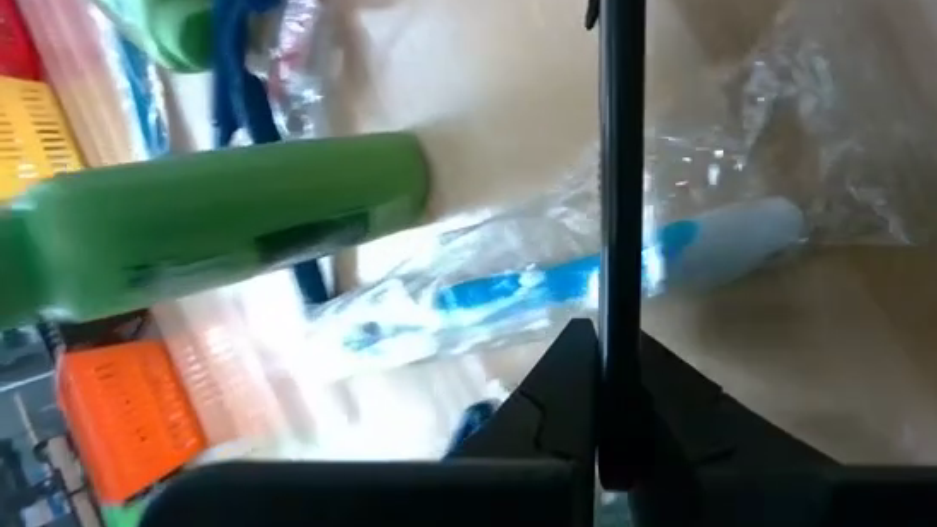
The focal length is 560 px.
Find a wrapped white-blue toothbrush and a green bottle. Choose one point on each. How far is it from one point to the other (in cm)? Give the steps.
Wrapped white-blue toothbrush: at (563, 279), depth ≈ 11.2 cm
Green bottle: at (223, 218), depth ≈ 10.8 cm
Offset across the image ≈ 6.8 cm
Depth offset = 11.2 - 10.8 = 0.4 cm
Straight-line distance = sqrt(offset across the image^2 + depth offset^2) = sqrt(6.8^2 + 0.4^2) = 6.8 cm
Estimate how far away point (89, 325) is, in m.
0.383
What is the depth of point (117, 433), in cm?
36.7
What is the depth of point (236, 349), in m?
0.284
